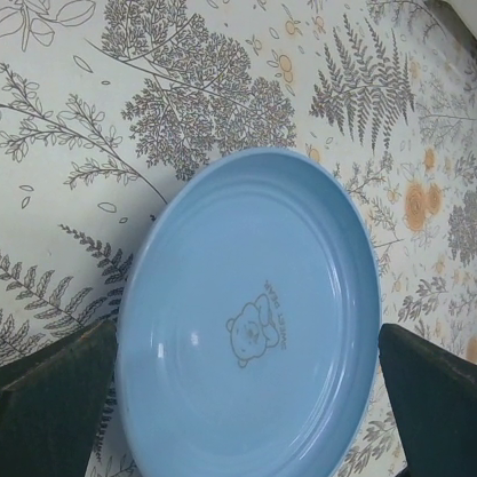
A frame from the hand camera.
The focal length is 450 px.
Q1. Ignoring left-right and up-down, how far ahead of the fingers along the approach axis is the light blue plate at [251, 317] in cm? Roughly is fine.
A1. 6

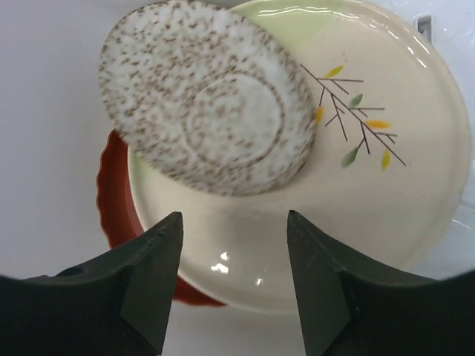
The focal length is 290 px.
Q2. Ignoring left-right and up-down, how far ahead of the fingers along the approach axis is the red plate at [121, 225] in cm? Roughly is fine.
A2. 3

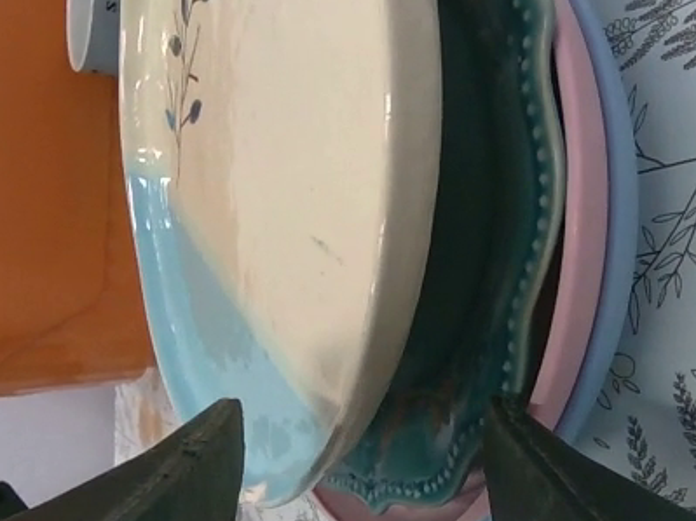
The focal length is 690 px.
Q3. Ignoring left-right and up-down, how far ahead of the fingers along the approach axis is the teal scalloped plate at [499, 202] in cm? Roughly is fine.
A3. 4

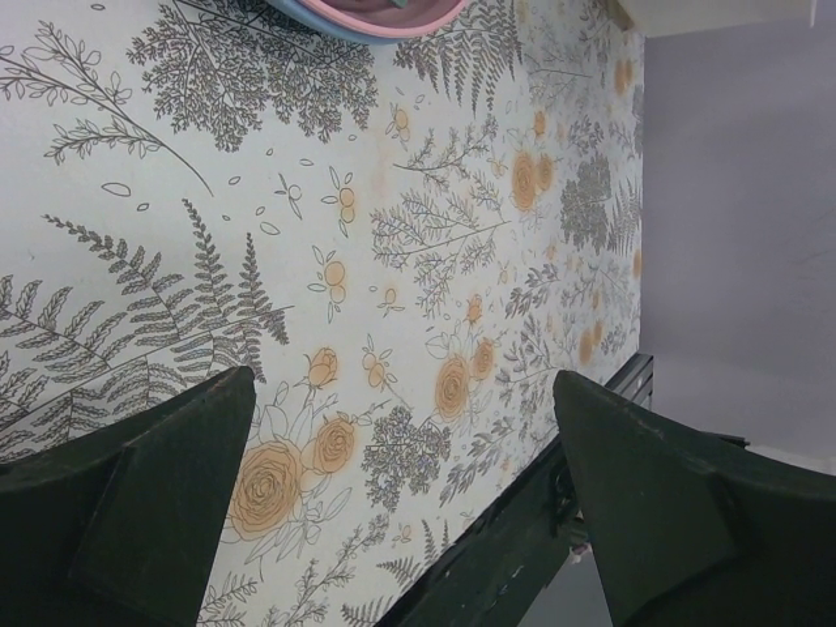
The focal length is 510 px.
Q4. Ignoring left-right and up-down, how far ahead of the fingers along the approach axis is the light blue plate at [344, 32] in cm? Roughly is fine.
A4. 12

